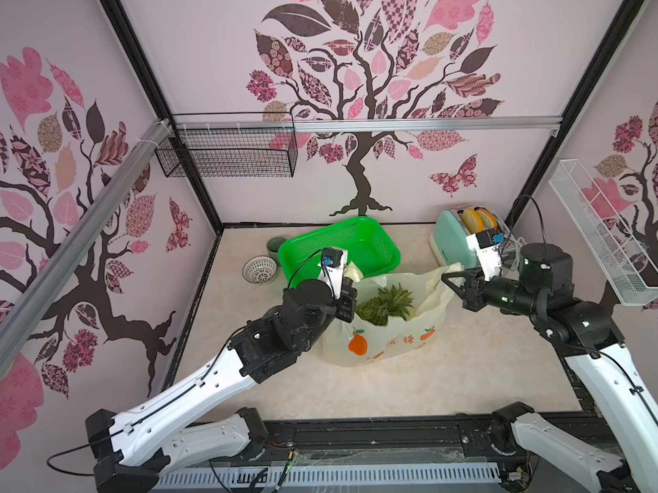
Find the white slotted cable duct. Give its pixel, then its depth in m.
(199, 479), 0.709 m
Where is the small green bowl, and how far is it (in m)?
(273, 245), 1.080 m
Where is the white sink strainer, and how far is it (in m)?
(258, 269), 1.068 m
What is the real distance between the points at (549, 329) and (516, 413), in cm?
32.0
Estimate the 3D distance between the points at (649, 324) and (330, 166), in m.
0.96
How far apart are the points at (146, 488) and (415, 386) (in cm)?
62.1
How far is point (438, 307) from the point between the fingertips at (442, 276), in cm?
7.3
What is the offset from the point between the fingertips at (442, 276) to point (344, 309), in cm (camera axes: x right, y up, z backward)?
-20.7, -5.6, 7.1
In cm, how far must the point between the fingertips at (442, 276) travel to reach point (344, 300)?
22.6
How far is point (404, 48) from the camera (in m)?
0.80
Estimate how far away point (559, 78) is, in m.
0.87
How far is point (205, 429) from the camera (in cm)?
56.3
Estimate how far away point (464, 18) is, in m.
0.75
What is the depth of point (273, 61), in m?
0.82
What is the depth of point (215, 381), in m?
0.43
